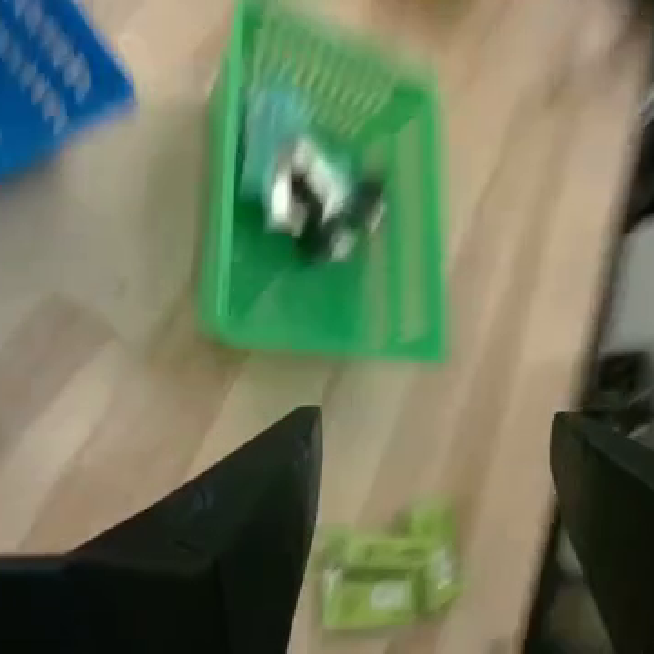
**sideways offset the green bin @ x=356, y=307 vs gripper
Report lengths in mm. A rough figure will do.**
26 to the left

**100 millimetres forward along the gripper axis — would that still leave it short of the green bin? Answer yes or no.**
yes

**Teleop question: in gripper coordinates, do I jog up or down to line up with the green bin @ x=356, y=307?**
down

